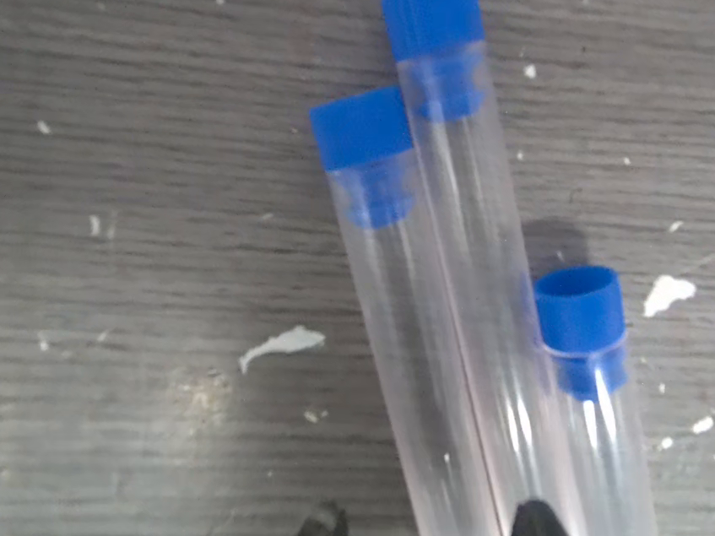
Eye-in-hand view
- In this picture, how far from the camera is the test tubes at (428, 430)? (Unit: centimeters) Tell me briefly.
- Depth: 11.1 cm.
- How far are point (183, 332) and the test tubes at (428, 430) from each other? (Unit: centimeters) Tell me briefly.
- 4.9 cm
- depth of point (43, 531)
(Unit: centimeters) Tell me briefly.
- Depth: 11.6 cm.
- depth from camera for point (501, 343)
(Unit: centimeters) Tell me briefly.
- Looks like 10.5 cm.
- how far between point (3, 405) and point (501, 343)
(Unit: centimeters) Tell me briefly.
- Just about 9.1 cm.
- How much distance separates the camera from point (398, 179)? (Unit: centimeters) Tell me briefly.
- Roughly 9.5 cm.
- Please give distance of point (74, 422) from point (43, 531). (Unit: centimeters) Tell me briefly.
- Around 2.1 cm, point to point.
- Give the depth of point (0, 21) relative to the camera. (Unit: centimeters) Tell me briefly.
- 9.6 cm or so.
